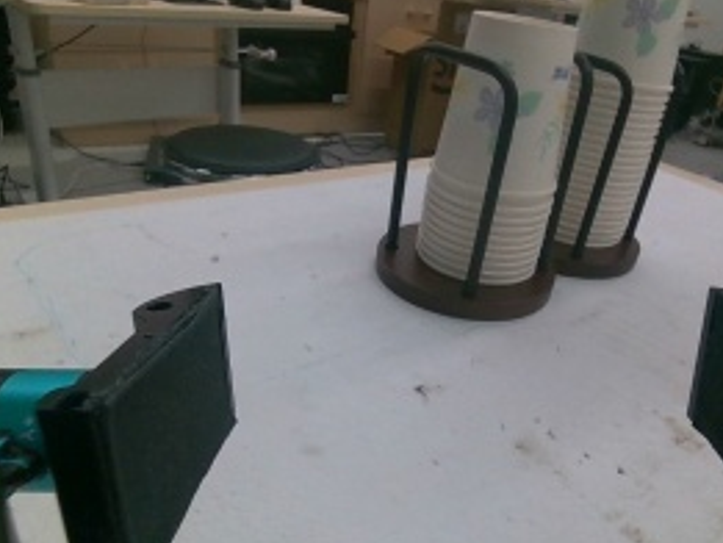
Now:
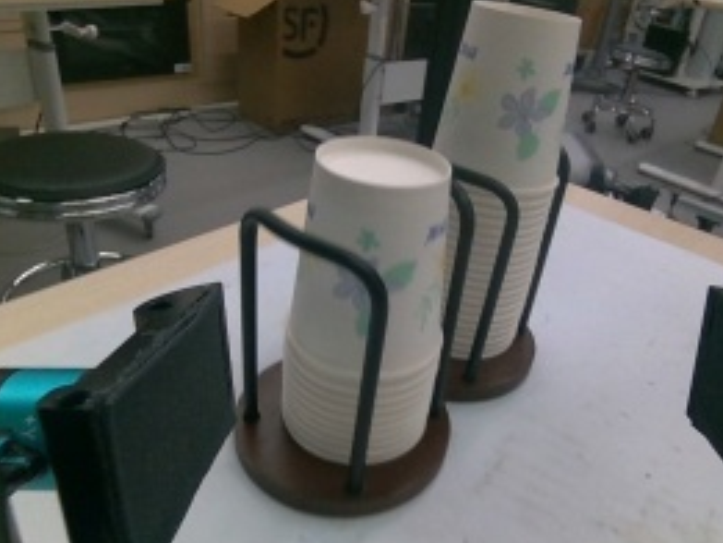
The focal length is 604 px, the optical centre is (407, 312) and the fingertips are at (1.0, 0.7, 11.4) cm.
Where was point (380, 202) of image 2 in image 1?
[519, 36]
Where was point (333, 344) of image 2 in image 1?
[467, 164]
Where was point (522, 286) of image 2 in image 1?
[631, 183]
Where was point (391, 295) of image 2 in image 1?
[519, 117]
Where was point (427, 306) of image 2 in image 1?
[548, 139]
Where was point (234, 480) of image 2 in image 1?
[370, 283]
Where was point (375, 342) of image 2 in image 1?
[499, 157]
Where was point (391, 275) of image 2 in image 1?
[521, 102]
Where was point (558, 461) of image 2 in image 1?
[649, 322]
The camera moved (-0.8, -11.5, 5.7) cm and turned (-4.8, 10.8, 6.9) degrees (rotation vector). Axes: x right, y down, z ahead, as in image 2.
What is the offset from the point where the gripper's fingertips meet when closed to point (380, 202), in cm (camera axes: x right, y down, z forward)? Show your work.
Match in image 1: (519, 36)
Lens distortion: small
With the camera's turn undone = (519, 36) rotated by (4.8, -10.8, -6.9) degrees = (368, -29)
Disparity in y = -29 - 202 = -231 px
Pixels from centre = -29 - 312 = -341 px
Depth = (focal length × move down - pixels from centre × move ahead) / disparity = (604 × (-11.5) - (-341) × 5.7) / (-231) = (-6946 - (-1943.7)) / (-231) = -5002.3 / (-231) = 21.7 cm
Right of the camera = (x - centre x) × depth / focal length = (380 - 407) × 21.7 / 604 = -1.0 cm
Down from the camera = (y - centre y) × depth / focal length = (202 - 312) × 21.7 / 604 = -4.0 cm
Offset = (right, down, depth) - fingertips = (-1.0, -4.0, 21.7) - (1.0, 0.7, 11.4) = (-2.0, -4.7, 10.3) cm
Between the fingers? no
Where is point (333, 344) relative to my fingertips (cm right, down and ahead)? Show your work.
Match in image 1: (467, 164)
Lens distortion: small
With the camera's turn undone = (467, 164) rotated by (4.8, -10.8, -6.9) degrees = (331, 109)
Disparity in y = 109 - 344 = -235 px
Pixels from centre = 109 - 312 = -203 px
Depth = (focal length × move down - pixels from centre × move ahead) / disparity = (604 × (-11.5) - (-203) × 5.7) / (-235) = (-6946 - (-1157.1)) / (-235) = -5788.9 / (-235) = 24.6 cm
Right of the camera = (x - centre x) × depth / focal length = (333 - 407) × 24.6 / 604 = -3.0 cm
Down from the camera = (y - centre y) × depth / focal length = (344 - 312) × 24.6 / 604 = 1.3 cm
Offset = (right, down, depth) - fingertips = (-3.0, 1.3, 24.6) - (1.0, 0.7, 11.4) = (-4.0, 0.6, 13.2) cm
Between the fingers? no
